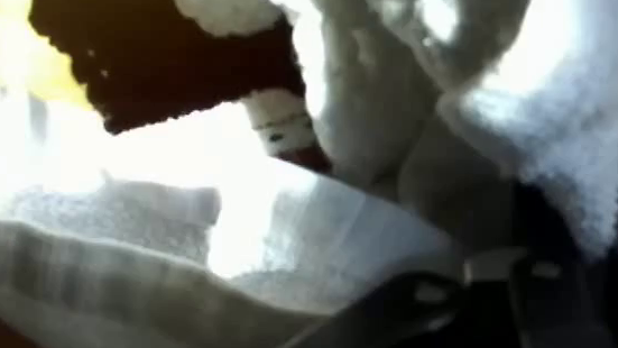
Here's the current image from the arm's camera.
Is the surface at [407, 296] out past 0.3 m from the camera?
=> no
Camera distance of the surface at [440, 284]? Roughly is fine.
=> approximately 0.12 m
Farther one, the surface at [562, 204] or the surface at [19, 1]?
=> the surface at [19, 1]
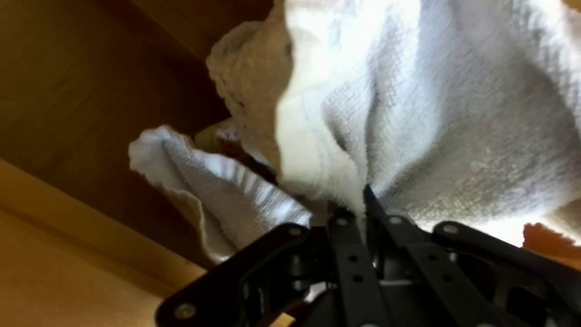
Is the surface at [85, 113] out past 0.13 m from the camera?
=> yes
Camera distance of the white towel located at [436, 100]? Roughly is fine.
=> approximately 0.14 m
Farther one, the surface at [133, 82] or the surface at [442, 194]?
=> the surface at [133, 82]
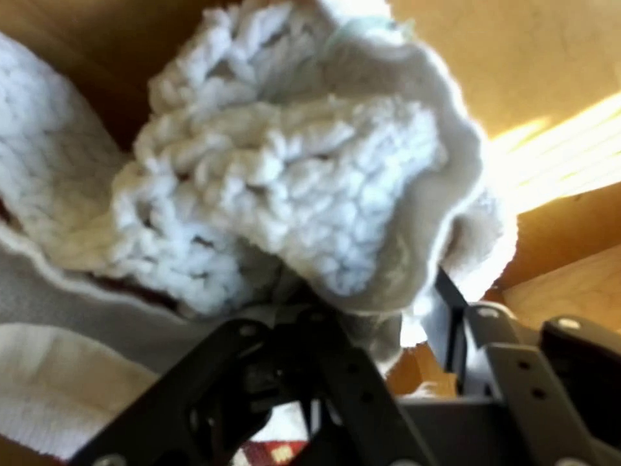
Is the white towel located at [292, 182] out past 0.061 m from the camera?
=> yes
Camera distance of the surface at [232, 81]? Roughly is fine.
=> approximately 0.12 m
Farther one, the surface at [497, 140] or the surface at [389, 165]?
=> the surface at [497, 140]
